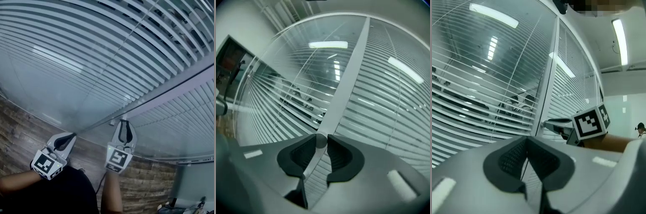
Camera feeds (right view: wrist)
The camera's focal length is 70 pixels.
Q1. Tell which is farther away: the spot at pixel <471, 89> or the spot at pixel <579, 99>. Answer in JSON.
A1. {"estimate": "spot at pixel <579, 99>"}

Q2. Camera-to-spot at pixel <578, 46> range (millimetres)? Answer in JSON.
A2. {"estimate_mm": 704}

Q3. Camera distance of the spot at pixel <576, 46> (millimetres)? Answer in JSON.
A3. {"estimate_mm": 667}

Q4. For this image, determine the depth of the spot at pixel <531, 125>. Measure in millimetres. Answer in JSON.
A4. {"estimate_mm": 290}

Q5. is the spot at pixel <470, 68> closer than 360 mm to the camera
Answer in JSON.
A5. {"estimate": true}

